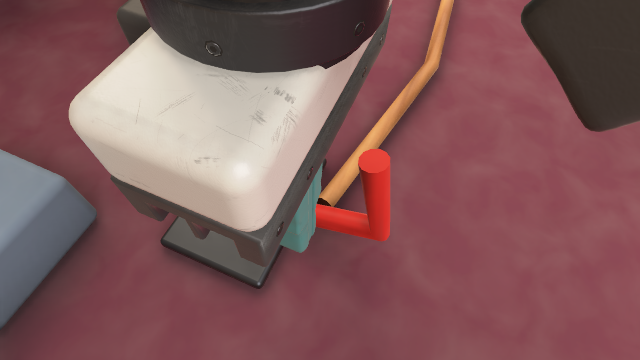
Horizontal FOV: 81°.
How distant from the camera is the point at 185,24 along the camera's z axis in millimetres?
76

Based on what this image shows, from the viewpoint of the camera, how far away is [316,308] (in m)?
0.275

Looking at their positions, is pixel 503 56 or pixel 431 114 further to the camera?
pixel 503 56

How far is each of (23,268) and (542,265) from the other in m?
0.384

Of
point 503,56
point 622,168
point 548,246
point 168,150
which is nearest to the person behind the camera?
point 168,150

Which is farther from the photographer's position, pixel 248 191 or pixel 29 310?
pixel 29 310

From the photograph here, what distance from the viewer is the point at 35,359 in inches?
9.92

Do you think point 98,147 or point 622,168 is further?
point 622,168

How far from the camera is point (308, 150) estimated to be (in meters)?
0.102

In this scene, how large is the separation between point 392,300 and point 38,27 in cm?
50.0

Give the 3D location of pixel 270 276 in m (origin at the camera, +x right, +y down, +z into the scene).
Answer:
(-0.038, 0.074, 0.287)

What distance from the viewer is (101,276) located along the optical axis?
0.284m

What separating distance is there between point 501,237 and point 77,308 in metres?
0.333

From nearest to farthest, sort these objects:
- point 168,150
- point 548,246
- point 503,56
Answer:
1. point 168,150
2. point 548,246
3. point 503,56

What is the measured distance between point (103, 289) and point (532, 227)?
1.138ft

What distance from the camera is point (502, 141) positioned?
36.7 centimetres

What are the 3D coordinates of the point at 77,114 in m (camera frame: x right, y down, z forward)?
(-0.051, -0.014, 0.079)

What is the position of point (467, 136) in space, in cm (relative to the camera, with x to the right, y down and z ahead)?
(14.6, -4.3, 36.9)

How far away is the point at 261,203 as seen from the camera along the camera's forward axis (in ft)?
0.267

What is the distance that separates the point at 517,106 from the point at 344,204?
0.223 metres

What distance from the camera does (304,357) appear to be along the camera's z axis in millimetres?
257

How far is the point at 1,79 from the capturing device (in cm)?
39.4

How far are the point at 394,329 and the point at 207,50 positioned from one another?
0.246 meters
